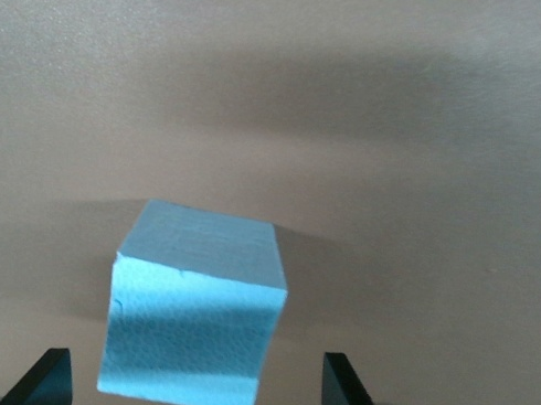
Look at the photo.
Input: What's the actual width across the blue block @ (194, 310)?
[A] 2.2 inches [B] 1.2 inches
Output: [A]
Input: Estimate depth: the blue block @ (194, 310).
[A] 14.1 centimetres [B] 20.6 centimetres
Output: [A]
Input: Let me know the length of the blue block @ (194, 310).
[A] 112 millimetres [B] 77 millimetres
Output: [B]
